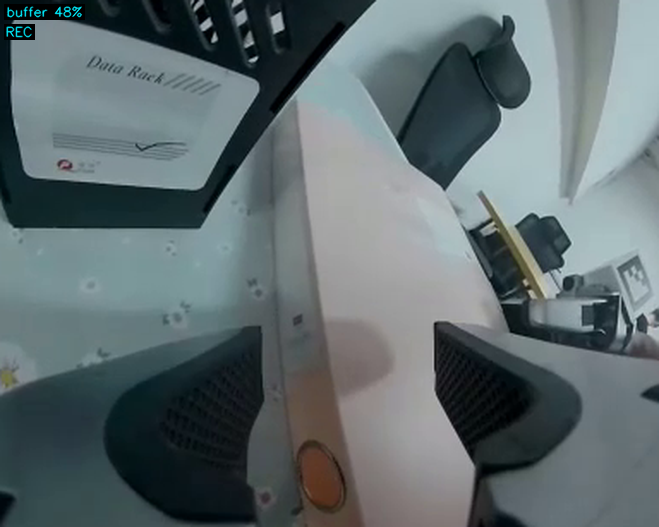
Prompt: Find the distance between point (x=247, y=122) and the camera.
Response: 7.3 cm from the camera.

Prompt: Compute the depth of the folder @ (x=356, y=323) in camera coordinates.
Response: Around 12.9 cm.

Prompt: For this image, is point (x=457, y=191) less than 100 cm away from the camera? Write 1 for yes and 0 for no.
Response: 0

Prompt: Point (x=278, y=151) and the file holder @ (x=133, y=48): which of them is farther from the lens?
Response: Point (x=278, y=151) is further away.

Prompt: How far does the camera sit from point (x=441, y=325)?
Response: Somewhere near 9.1 cm.

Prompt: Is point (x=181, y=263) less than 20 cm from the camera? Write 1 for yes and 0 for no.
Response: 1

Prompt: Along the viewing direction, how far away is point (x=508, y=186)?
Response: 162.3 cm, roughly.

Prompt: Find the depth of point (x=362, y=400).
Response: About 10.5 cm from the camera.

